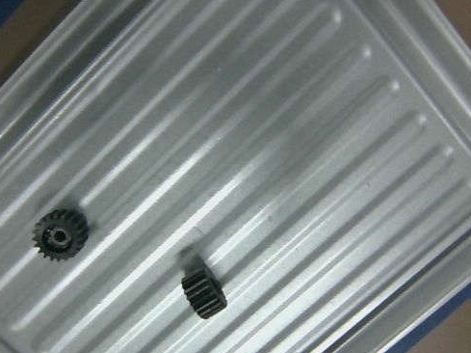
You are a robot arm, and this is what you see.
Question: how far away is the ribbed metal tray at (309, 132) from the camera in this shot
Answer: Approximately 19.6 centimetres

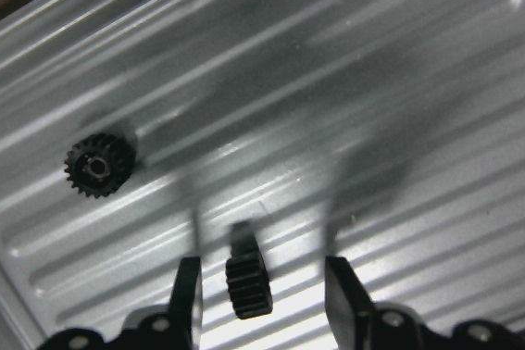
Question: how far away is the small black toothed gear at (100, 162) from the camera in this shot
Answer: Approximately 15.1 centimetres

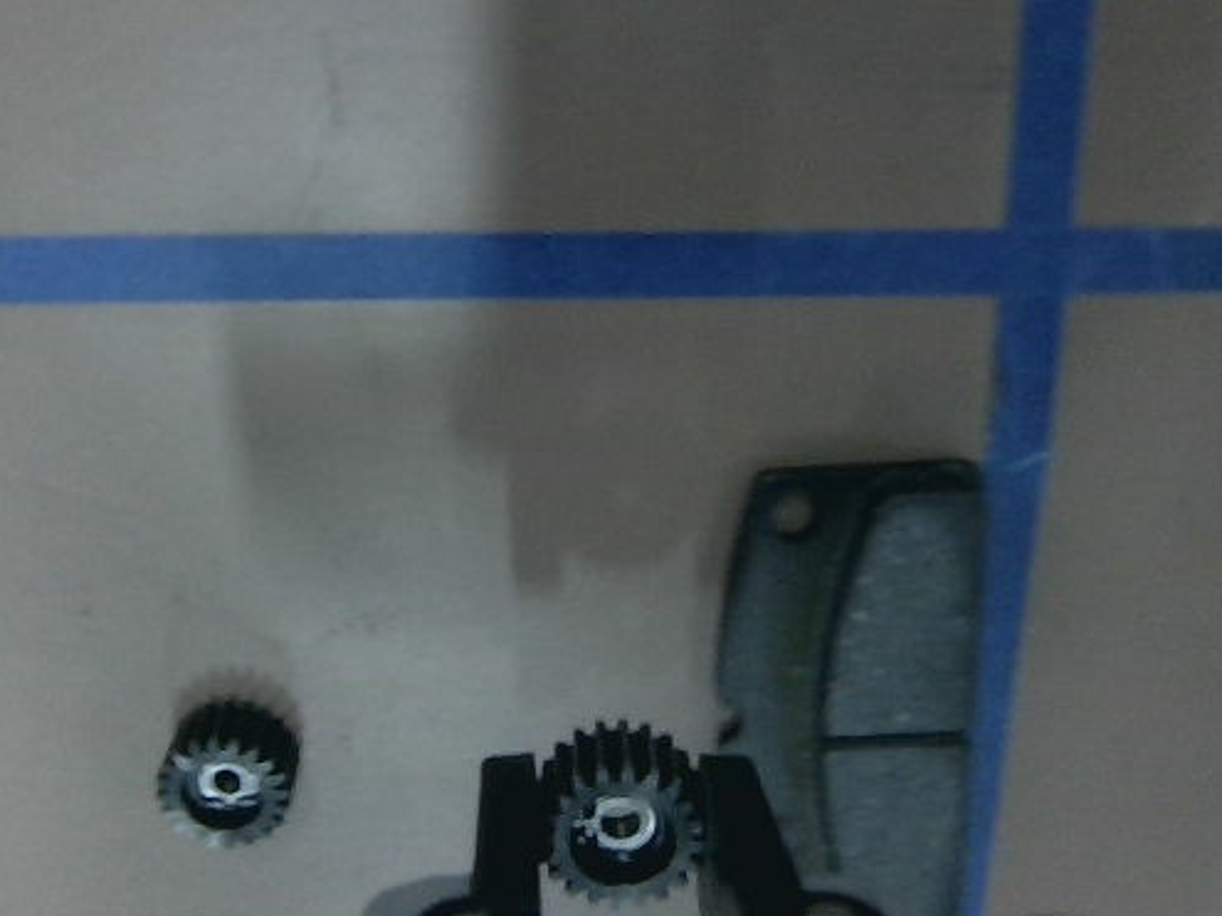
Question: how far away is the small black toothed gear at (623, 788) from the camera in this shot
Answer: Approximately 14.4 centimetres

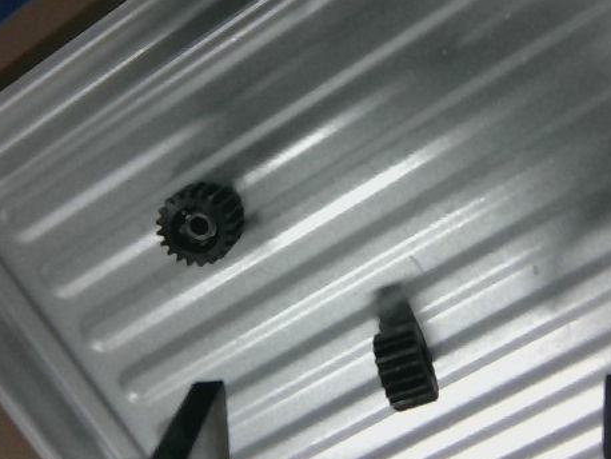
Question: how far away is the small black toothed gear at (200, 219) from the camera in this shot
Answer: Approximately 16.5 centimetres

